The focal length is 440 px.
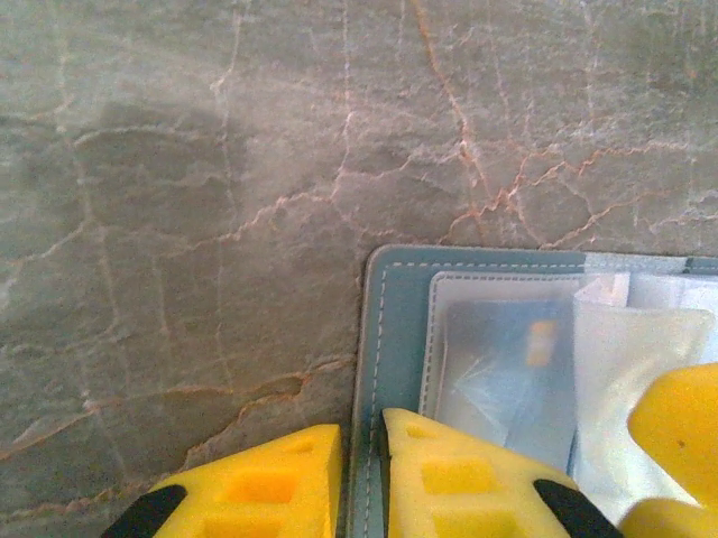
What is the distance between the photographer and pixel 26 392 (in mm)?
70

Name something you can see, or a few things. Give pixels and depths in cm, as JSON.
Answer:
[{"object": "open card holder", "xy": [387, 370], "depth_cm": 9.4}, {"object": "bluish card", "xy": [511, 349], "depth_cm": 10.5}, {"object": "table", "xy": [202, 224], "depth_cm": 7.6}]

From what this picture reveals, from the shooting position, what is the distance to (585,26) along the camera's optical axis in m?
0.101

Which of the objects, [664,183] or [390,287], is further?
[664,183]

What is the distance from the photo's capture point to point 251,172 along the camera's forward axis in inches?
3.06

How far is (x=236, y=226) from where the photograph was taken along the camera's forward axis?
7.8 cm

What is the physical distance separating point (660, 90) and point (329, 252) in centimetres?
10.0

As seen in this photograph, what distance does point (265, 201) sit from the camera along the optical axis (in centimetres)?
8.0

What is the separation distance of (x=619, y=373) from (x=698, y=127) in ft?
0.242

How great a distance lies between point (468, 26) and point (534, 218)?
4.5cm

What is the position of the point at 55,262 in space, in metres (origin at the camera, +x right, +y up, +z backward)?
(-0.047, 0.001, -0.068)

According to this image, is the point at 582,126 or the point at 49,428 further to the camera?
the point at 582,126

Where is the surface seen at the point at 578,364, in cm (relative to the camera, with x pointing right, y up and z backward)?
(5.9, -2.5, -11.5)

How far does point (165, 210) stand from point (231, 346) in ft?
0.089

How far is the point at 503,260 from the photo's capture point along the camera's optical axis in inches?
4.03

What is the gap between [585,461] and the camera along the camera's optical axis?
0.119 metres

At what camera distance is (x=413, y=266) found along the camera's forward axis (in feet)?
0.306
